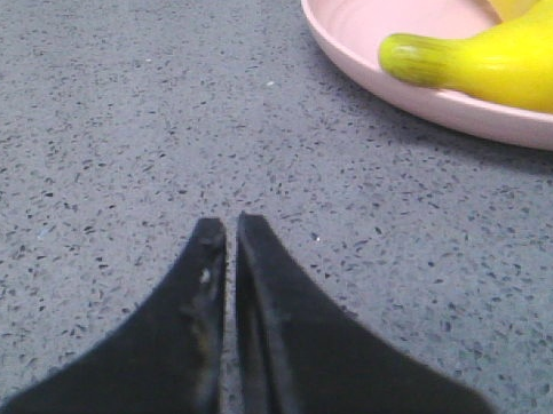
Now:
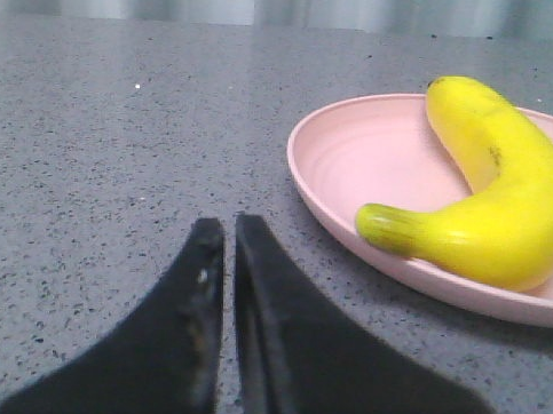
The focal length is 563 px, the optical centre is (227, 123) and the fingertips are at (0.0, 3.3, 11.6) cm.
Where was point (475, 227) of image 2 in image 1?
[514, 50]
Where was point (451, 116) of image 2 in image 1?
out of view
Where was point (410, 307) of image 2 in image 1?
[439, 145]
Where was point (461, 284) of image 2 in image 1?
[498, 111]
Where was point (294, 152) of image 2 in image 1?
out of view
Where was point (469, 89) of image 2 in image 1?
out of view
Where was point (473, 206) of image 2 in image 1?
[512, 29]
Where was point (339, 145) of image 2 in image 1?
out of view
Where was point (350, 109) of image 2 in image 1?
out of view
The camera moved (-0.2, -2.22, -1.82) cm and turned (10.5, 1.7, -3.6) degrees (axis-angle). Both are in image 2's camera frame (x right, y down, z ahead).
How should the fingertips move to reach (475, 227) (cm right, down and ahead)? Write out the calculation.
In image 1: (514, 50)
Lens distortion: small
Corrected for the turn = (514, 50) rotated by (-10.5, -1.7, 3.6) degrees = (493, 171)
Disparity in y = 171 - 227 = -56 px
Pixels from centre = 171 - 123 = 48 px
Depth = (focal length * move down - pixels from centre * move ahead) / disparity = (563 * (-2.22) - 48 * (-1.82)) / (-56) = (-1249.86 - (-87.36)) / (-56) = -1162.5 / (-56) = 20.8 cm
Right of the camera = (x - centre x) * depth / focal length = (475 - 227) * 20.8 / 563 = 9.2 cm
Down from the camera = (y - centre y) * depth / focal length = (227 - 123) * 20.8 / 563 = 3.8 cm
From the fingertips = (right, down, depth) - fingertips = (9.2, 3.8, 20.8) - (0.0, 3.3, 11.6) = (9.2, 0.5, 9.2) cm
Would closing now pinch that exact spot? no
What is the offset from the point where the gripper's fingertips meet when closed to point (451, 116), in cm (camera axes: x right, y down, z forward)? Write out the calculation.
In image 1: out of view, so can't triangulate
Estimated depth ~ 31.9 cm
Right of the camera = (x - centre x) * depth / focal length = (451 - 227) * 31.9 / 563 = 12.7 cm
Down from the camera = (y - centre y) * depth / focal length = (116 - 123) * 31.9 / 563 = -0.4 cm
From the fingertips = (right, down, depth) - fingertips = (12.7, -0.4, 31.9) - (0.0, 3.3, 11.6) = (12.7, -3.7, 20.3) cm
Would closing now pinch that exact spot? no
